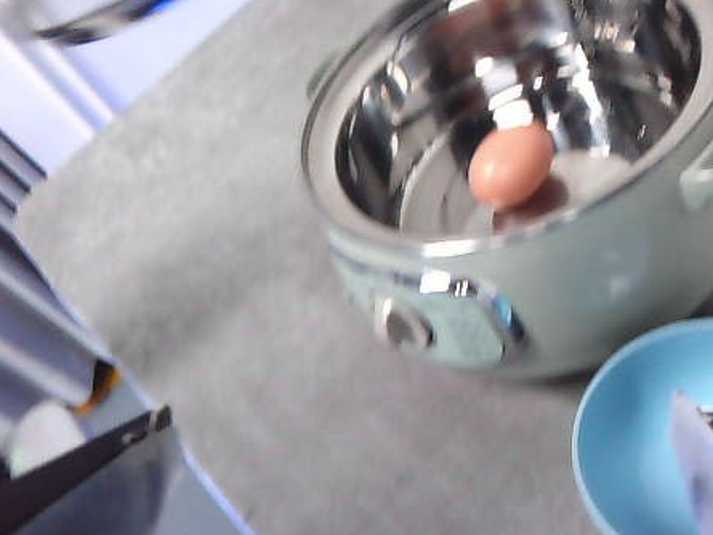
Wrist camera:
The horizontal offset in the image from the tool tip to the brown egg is 47 mm to the right.
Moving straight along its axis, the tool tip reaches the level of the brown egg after 300 mm.
